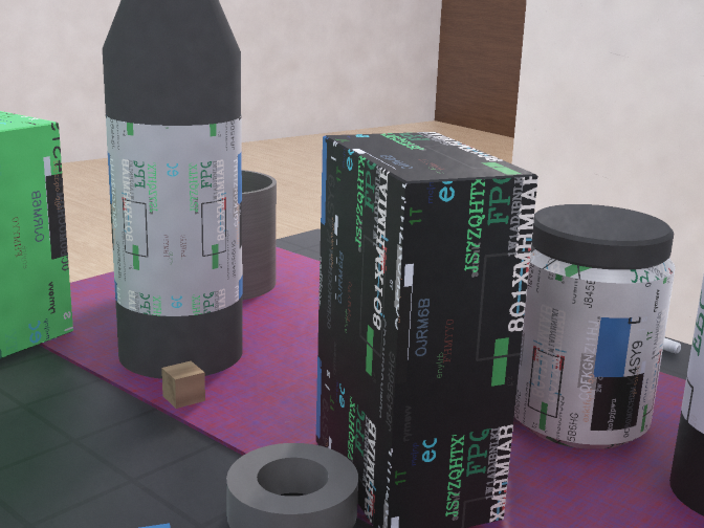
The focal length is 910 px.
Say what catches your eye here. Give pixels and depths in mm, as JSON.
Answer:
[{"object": "cube", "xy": [183, 385], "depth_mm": 501}, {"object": "box", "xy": [421, 323], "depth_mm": 361}]

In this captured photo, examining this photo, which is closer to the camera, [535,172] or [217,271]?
[217,271]

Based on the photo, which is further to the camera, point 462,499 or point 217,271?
point 217,271

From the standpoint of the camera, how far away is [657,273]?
44.6 centimetres

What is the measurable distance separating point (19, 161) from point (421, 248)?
0.970 feet

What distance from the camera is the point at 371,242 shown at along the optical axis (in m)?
0.38

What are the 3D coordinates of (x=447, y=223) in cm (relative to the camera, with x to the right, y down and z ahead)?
(3.7, -1.6, 35.1)

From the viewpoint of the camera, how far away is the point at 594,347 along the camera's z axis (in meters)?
0.45

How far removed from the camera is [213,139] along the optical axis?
50.1cm

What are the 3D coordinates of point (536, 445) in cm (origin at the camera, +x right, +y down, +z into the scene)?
(9.8, 9.6, 47.5)

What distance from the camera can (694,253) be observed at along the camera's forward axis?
0.95 m

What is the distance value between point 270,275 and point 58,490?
280mm

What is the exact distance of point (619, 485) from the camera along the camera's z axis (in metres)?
0.44

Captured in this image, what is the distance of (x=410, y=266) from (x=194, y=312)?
211 mm

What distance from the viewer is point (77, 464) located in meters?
0.45

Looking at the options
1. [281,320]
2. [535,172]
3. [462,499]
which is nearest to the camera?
[462,499]

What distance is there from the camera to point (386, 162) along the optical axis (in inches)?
14.51

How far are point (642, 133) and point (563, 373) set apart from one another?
1.904 ft
